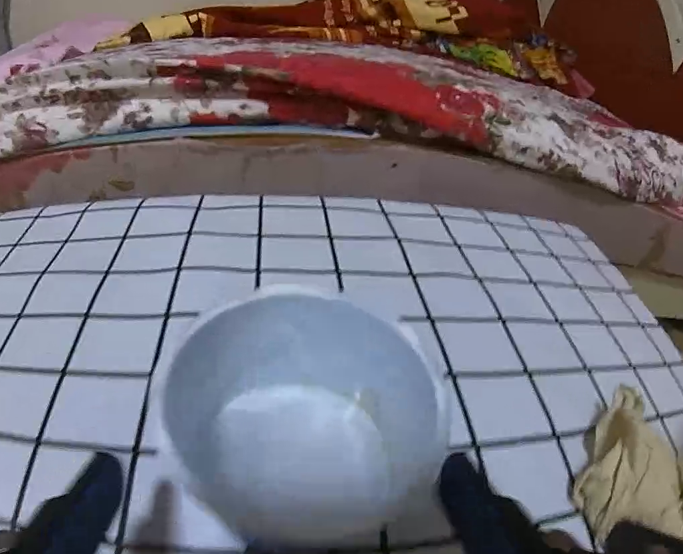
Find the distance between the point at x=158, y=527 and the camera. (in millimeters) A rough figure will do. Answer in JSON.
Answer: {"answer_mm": 109}
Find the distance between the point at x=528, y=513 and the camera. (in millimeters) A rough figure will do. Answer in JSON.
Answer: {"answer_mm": 131}
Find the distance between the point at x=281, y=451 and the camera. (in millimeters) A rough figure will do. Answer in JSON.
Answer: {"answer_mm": 142}
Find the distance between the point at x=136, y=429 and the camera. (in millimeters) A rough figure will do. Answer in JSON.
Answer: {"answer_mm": 139}
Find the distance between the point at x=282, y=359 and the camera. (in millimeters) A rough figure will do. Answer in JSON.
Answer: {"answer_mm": 148}
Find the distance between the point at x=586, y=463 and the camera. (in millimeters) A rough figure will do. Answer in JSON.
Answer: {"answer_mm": 151}
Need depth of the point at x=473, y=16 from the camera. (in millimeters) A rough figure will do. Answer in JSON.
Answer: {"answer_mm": 969}
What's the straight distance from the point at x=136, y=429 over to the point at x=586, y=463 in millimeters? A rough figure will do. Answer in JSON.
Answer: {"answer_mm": 199}
